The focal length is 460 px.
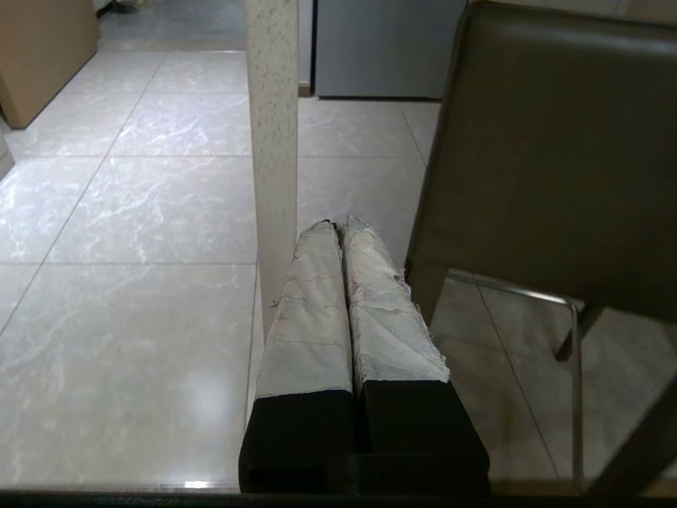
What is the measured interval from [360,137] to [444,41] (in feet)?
1.89

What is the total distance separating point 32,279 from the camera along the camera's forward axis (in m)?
1.14

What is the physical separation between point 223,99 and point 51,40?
815mm

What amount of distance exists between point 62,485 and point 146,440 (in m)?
0.16

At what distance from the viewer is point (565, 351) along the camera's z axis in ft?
3.54

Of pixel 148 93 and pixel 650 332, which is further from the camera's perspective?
pixel 148 93

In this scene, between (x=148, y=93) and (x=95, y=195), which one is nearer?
(x=95, y=195)

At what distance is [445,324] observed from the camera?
3.782ft

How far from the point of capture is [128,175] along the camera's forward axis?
5.065ft

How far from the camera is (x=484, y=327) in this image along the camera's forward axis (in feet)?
3.79

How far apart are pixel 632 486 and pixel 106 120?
2.02 m

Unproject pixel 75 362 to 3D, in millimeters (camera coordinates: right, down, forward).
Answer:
(-586, 241, 965)

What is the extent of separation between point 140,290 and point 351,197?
73.1cm

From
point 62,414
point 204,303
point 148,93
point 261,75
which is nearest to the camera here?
point 261,75

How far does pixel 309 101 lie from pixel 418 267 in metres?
1.71

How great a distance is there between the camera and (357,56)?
1990 mm

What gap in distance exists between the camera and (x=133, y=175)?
154.6 cm

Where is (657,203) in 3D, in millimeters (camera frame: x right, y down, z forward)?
(268, -43, 412)

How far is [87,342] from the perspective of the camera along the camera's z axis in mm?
1010

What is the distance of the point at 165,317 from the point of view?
1.09 meters

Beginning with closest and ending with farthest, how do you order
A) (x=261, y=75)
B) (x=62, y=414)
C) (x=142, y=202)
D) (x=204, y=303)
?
(x=261, y=75) → (x=62, y=414) → (x=204, y=303) → (x=142, y=202)

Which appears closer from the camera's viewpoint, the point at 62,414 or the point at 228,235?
the point at 62,414

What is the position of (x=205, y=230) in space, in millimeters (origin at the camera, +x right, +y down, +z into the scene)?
(-403, -71, 1354)
